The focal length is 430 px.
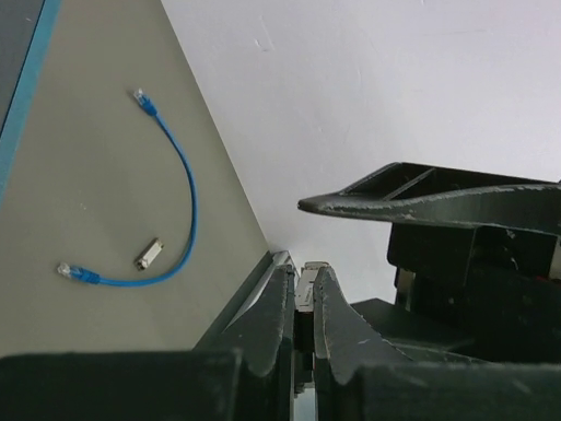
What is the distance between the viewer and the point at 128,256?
1.754 ft

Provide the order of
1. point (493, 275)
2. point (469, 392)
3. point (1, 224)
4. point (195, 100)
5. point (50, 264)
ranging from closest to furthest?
1. point (469, 392)
2. point (493, 275)
3. point (1, 224)
4. point (50, 264)
5. point (195, 100)

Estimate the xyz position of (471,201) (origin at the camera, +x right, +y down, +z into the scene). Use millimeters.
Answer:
(80, -4, 175)

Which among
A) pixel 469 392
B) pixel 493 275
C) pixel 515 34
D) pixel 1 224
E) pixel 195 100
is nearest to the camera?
pixel 469 392

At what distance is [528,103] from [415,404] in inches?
29.40

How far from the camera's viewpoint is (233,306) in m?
0.706

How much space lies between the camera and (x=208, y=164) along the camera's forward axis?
740mm

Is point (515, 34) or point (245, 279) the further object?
point (245, 279)

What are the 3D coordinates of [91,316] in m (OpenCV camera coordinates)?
(-0.205, 0.115, 0.468)

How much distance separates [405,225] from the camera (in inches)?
9.57

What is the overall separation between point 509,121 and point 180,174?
525 millimetres

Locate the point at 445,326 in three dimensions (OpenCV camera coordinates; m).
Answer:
(0.087, 0.061, 0.219)

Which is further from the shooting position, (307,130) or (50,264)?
(307,130)

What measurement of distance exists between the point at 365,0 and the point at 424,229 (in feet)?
1.837

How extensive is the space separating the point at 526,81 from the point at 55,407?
2.474 feet

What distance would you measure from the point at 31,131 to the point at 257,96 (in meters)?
0.419

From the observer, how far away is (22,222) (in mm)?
427

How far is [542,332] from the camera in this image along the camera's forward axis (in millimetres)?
187

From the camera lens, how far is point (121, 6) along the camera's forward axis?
636mm

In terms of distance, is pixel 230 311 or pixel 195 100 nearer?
pixel 230 311

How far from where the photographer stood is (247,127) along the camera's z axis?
0.820 metres

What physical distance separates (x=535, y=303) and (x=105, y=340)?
1.427 feet

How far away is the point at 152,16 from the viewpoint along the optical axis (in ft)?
2.283
